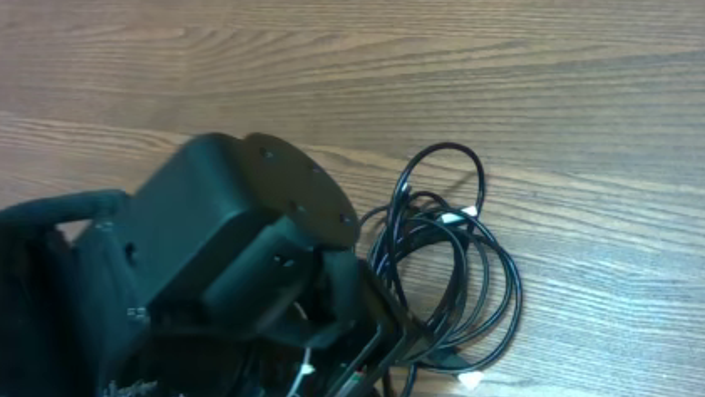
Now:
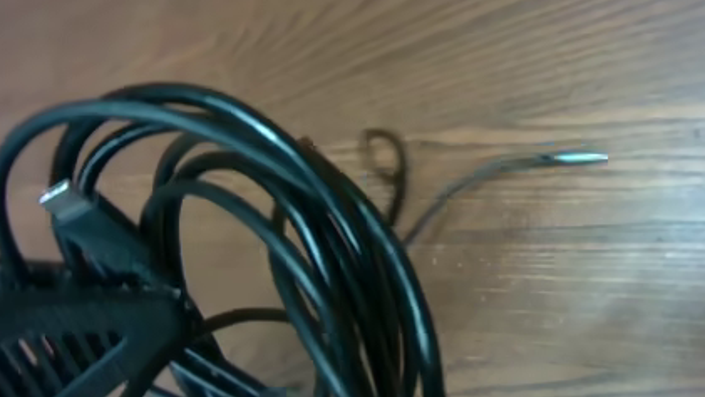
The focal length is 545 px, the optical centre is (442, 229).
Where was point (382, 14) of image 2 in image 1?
[331, 51]
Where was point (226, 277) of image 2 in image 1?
hidden
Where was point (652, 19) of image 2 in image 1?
[523, 108]
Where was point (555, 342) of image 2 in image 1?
hidden
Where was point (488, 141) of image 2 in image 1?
[386, 165]
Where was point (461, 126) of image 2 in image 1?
[368, 149]
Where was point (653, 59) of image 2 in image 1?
[518, 136]
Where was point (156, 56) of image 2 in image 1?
[122, 29]
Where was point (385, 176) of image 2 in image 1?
hidden
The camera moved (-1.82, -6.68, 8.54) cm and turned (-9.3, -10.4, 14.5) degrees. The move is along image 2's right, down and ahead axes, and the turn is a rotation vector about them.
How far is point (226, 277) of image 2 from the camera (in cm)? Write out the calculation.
Match in image 1: hidden, so can't triangulate
Estimated depth ≈ 48.9 cm
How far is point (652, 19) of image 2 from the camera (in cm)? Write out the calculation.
Match in image 1: (523, 108)
Lens distortion: small
Corrected for the turn = (523, 108) rotated by (9.3, 10.4, -14.5) degrees = (586, -27)
Parallax in x = 586 - 652 = -66 px
Pixels from centre = 586 - 442 = 144 px
Depth = (focal length · move right - pixels from centre · move ahead) / parallax = (545 · (-1.82) - 144 · 8.54) / (-66) = (-991.9 - 1229.76) / (-66) = -2221.66 / (-66) = 33.7 cm
